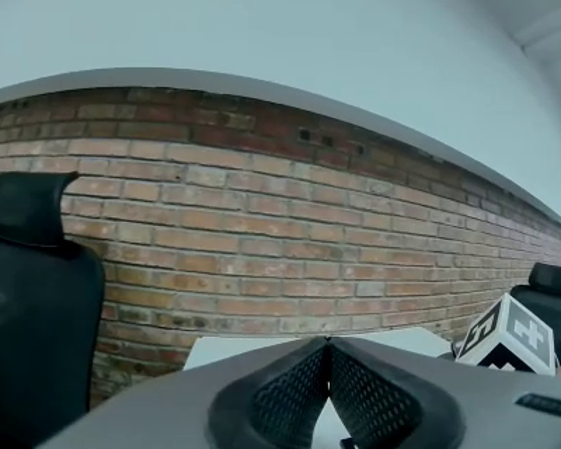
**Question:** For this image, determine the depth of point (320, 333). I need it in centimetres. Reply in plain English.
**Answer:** The camera is separated from point (320, 333) by 62.3cm.

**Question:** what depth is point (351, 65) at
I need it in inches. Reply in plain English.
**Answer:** From the viewpoint of this photo, point (351, 65) is 19.6in away.

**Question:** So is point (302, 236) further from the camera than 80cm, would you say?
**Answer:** nope

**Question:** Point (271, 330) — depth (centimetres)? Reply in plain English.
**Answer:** The range from the camera to point (271, 330) is 60.6cm.

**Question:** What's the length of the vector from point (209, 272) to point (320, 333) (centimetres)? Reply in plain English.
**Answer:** The Euclidean distance from point (209, 272) to point (320, 333) measures 38.7cm.

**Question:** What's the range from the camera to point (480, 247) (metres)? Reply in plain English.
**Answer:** Point (480, 247) lies at roughly 0.725m from the camera.

